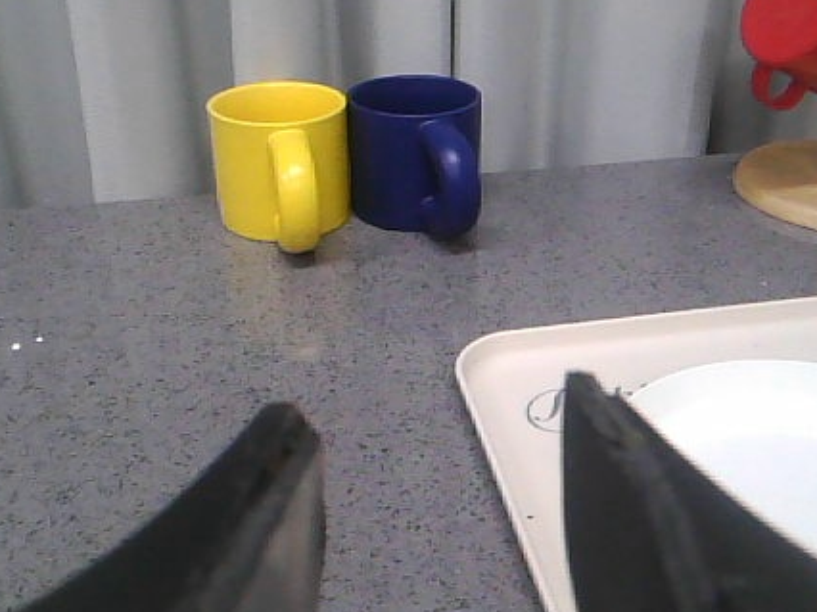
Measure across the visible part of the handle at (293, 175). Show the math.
True span ≈ 7.4 cm
Edges: (289, 129), (300, 251)
Span in the image = √((300 − 289)² + (251 − 129)²) = 122 px
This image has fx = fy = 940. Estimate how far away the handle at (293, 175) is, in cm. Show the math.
Depth = focal length × true span / span in the image = 940 × 7.4 / 122 = 57.0 cm
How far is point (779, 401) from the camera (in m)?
0.431
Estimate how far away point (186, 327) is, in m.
0.512
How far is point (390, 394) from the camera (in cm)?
45.4
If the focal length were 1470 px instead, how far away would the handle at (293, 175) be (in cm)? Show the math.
Depth = focal length × true span / span in the image = 1470 × 7.4 / 122 = 89.2 cm
